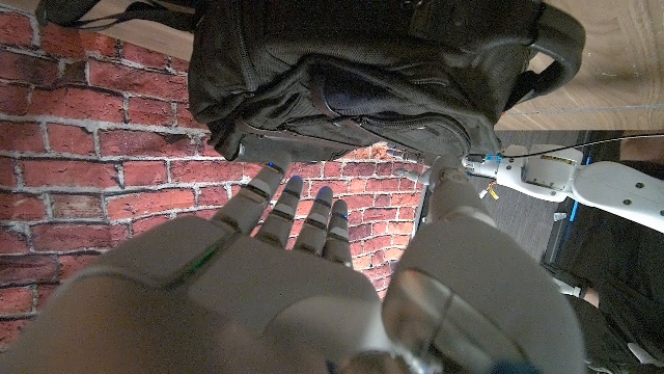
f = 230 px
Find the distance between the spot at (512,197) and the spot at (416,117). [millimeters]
2071
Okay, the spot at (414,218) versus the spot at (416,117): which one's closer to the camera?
spot at (416,117)
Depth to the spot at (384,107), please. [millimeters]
193
